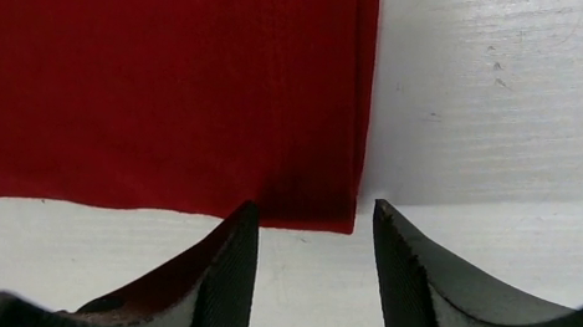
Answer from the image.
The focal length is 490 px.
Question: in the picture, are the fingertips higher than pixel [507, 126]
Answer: No.

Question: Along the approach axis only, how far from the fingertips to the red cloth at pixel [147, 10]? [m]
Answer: 0.024 m.

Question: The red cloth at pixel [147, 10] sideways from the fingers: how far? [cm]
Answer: Left: 4.4 cm.

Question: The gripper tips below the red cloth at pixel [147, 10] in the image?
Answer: Yes.

